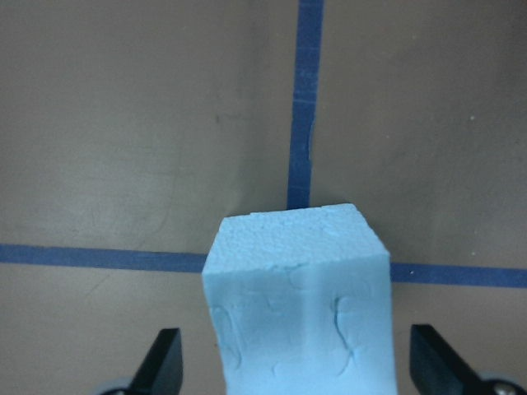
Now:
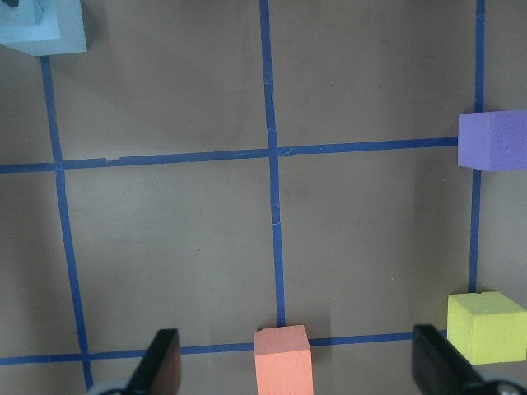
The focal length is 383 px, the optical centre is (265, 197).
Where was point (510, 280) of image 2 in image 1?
out of view
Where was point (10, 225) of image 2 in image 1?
out of view
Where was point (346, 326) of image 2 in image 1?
out of view
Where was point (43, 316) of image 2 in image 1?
out of view
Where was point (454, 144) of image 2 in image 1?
out of view
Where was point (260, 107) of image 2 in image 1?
[276, 159]
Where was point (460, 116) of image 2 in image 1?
out of view
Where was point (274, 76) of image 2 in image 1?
[323, 85]
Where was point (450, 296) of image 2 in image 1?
out of view
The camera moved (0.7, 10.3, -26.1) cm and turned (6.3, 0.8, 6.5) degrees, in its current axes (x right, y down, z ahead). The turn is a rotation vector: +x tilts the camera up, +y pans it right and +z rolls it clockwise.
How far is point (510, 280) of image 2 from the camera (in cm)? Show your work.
Match in image 1: out of view, so can't triangulate
Depth by eye ~ 46.9 cm
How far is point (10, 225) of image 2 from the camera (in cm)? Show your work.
Match in image 1: out of view, so can't triangulate
Depth by eye ~ 44.5 cm
